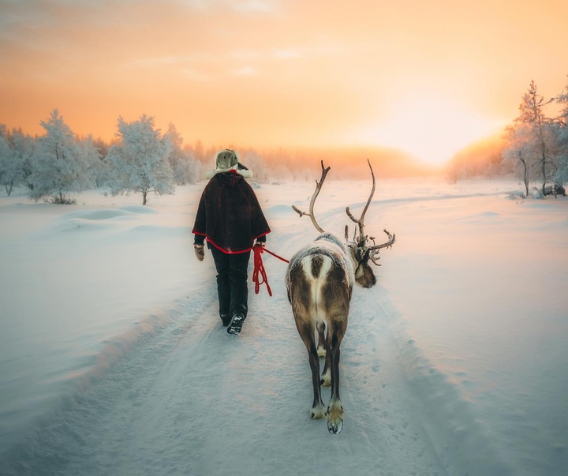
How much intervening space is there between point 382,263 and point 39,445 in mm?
7897

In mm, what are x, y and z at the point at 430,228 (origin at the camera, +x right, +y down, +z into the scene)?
(7151, -463, 14469)

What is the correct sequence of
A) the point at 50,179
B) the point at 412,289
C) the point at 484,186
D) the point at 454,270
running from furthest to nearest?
the point at 484,186
the point at 50,179
the point at 454,270
the point at 412,289

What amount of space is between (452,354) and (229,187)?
149 inches

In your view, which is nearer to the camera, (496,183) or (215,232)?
(215,232)

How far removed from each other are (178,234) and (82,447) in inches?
458

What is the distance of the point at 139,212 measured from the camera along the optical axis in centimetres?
2219

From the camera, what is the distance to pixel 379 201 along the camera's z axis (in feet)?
100

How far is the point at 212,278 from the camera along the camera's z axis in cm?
703

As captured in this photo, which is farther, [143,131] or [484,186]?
[484,186]

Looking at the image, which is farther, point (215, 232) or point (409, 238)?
point (409, 238)

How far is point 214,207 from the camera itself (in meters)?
4.52

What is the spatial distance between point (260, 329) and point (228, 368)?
1.09 meters

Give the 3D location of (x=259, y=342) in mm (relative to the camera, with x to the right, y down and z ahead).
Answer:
(-355, 1498, 4227)

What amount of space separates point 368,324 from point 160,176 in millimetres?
29239

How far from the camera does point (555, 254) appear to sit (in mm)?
8414

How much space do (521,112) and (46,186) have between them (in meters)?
45.2

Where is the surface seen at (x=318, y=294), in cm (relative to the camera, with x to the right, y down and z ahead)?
(34, 55, 291)

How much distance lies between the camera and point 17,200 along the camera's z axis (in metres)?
34.6

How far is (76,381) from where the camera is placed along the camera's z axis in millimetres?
3096

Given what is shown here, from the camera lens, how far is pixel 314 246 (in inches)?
133

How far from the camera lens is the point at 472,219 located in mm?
16906

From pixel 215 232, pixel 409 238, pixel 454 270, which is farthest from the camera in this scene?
pixel 409 238
